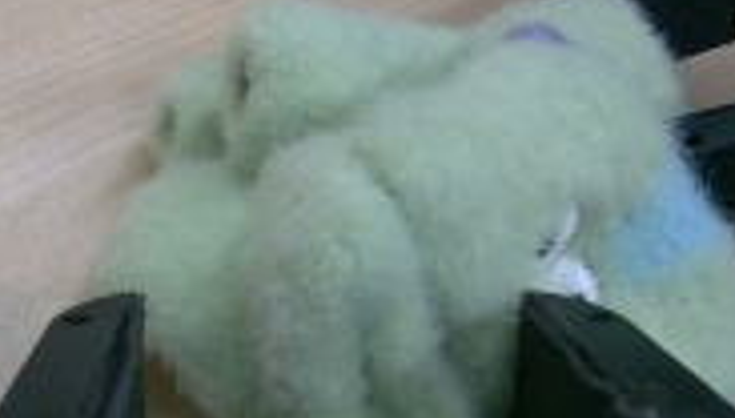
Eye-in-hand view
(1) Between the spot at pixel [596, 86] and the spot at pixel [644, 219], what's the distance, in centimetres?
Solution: approx. 1.9 centimetres
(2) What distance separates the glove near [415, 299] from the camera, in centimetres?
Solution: approx. 10.1 centimetres
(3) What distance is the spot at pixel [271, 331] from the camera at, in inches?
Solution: approx. 3.8 inches
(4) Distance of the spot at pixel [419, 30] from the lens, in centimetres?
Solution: approx. 13.3 centimetres
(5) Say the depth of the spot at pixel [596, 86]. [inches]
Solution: approx. 4.7 inches
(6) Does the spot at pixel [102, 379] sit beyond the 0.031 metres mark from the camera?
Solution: yes
